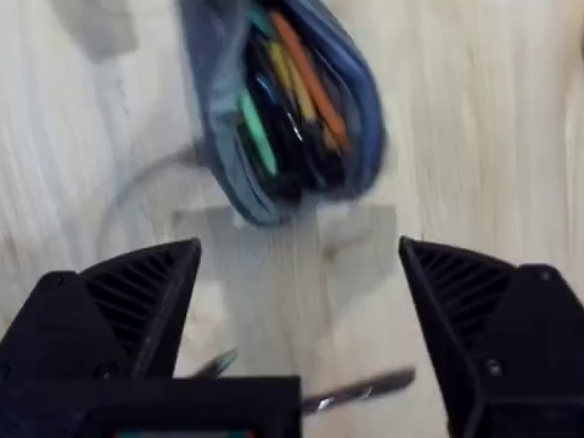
Tell me: the bag at pixel <223, 158> or point <543, 155>, which is nearer the camera? Reply in plain English.
=> That would be the bag at pixel <223, 158>.
Point <444, 44> is less than 28cm from camera, true? Reply YES or NO.
=> NO
Along the viewing direction, how far away is point <445, 180>? Reply in plain English.
=> Roughly 38.7cm from the viewpoint.
